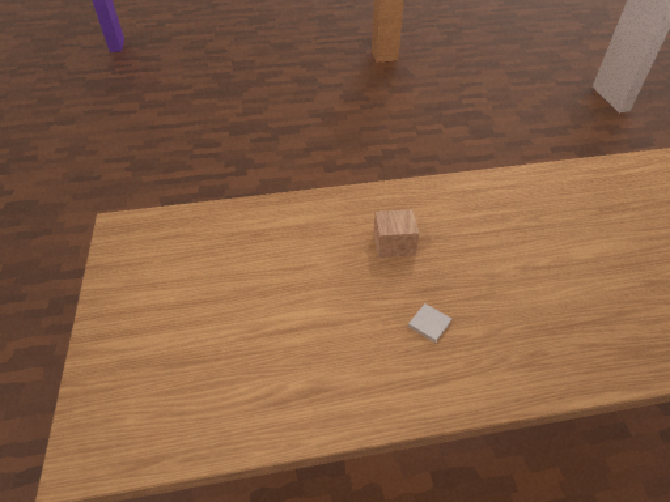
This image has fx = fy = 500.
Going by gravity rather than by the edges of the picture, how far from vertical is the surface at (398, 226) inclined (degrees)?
90°.
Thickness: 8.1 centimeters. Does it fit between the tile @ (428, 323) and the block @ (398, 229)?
Yes.
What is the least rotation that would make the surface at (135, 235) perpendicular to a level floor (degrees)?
90°.
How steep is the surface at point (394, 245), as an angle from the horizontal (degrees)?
90°.
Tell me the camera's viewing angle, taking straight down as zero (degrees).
43°.
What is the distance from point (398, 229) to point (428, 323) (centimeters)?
18.1 centimeters.
